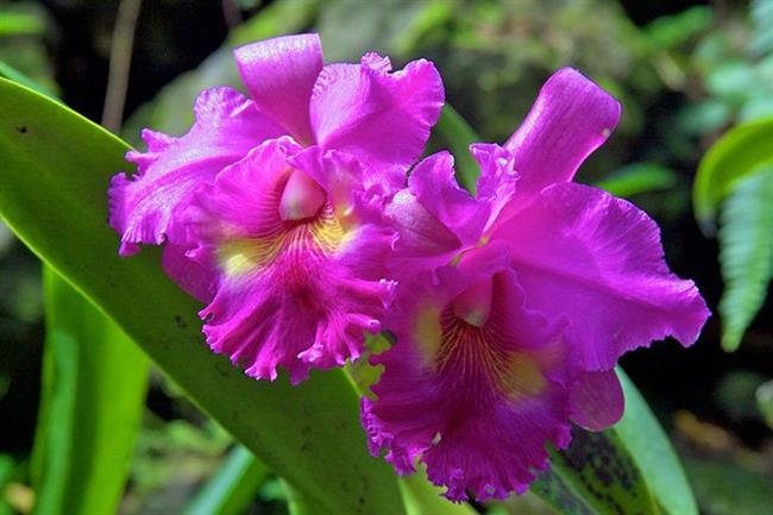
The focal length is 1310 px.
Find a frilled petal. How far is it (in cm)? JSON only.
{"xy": [469, 387], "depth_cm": 47.6}
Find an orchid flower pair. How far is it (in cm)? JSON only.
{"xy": [409, 258], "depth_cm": 47.2}
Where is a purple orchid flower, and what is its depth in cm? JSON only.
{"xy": [519, 301], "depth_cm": 48.2}
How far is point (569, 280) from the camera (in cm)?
49.1
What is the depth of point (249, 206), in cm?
48.4
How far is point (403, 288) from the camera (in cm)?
47.5
